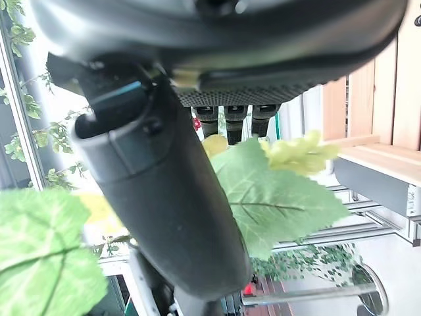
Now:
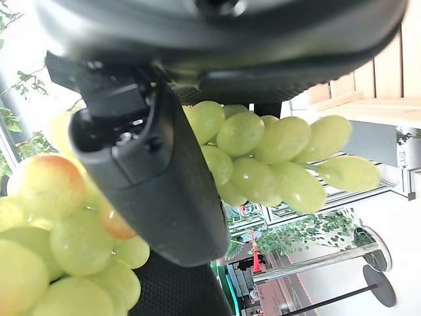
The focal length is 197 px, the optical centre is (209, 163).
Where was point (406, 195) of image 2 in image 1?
[411, 241]
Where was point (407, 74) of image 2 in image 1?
out of view
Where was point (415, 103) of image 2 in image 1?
out of view
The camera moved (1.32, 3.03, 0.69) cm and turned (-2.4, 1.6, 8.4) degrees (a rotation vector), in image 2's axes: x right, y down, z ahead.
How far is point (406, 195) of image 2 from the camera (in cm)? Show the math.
In image 1: (411, 241)
Lens distortion: too large to triangulate
Estimated depth ≈ 88.4 cm
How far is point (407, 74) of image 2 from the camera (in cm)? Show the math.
In image 1: out of view, so can't triangulate
Estimated depth ≈ 38.0 cm
